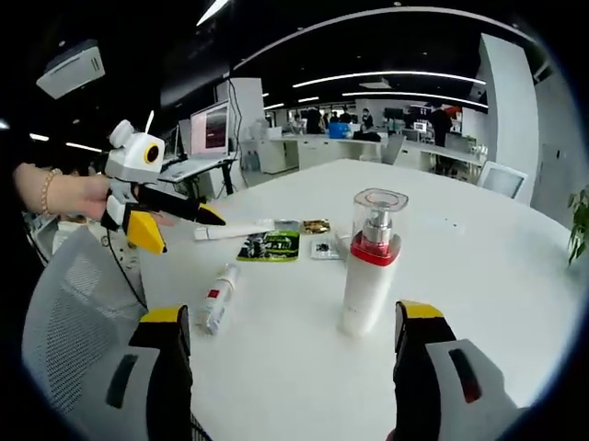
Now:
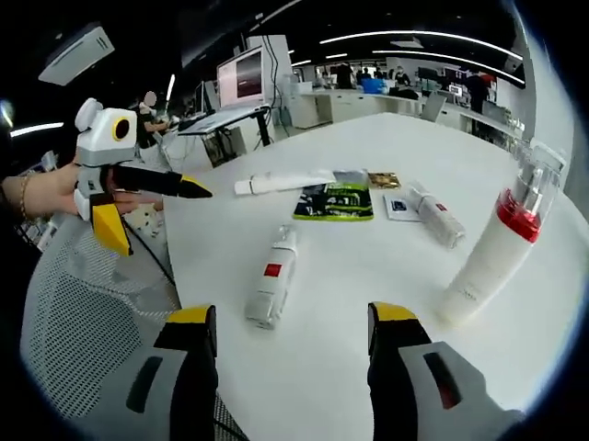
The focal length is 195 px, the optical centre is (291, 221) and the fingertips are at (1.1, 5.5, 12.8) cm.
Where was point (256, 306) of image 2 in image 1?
[200, 316]
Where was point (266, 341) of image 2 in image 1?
[208, 343]
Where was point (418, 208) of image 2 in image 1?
[338, 248]
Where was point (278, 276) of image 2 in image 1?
[217, 297]
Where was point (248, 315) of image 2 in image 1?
[196, 322]
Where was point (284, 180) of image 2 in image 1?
[235, 228]
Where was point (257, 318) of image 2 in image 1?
[200, 324]
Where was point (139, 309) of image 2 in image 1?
[117, 324]
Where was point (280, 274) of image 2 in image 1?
[218, 296]
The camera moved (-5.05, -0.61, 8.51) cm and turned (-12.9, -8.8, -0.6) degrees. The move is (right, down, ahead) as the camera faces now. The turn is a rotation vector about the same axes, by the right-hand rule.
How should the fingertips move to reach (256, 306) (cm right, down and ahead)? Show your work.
Same point in image 1: (200, 316)
Lens distortion: too large to triangulate
Depth by eye ~ 15.9 cm
Right of the camera ~ -3.1 cm
Down from the camera ~ 7.5 cm
From the fingertips = (right, down, depth) - fingertips = (-3.1, 7.5, 15.9) - (1.1, 5.5, 12.8) = (-4.2, 2.0, 3.1) cm
Between the fingers? no
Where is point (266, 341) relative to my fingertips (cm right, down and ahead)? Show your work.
Same point in image 1: (208, 343)
Lens distortion: too large to triangulate
Depth by eye ~ 15.6 cm
Right of the camera ~ -2.3 cm
Down from the camera ~ 11.2 cm
From the fingertips = (right, down, depth) - fingertips = (-2.3, 11.2, 15.6) - (1.1, 5.5, 12.8) = (-3.4, 5.7, 2.8) cm
Between the fingers? no
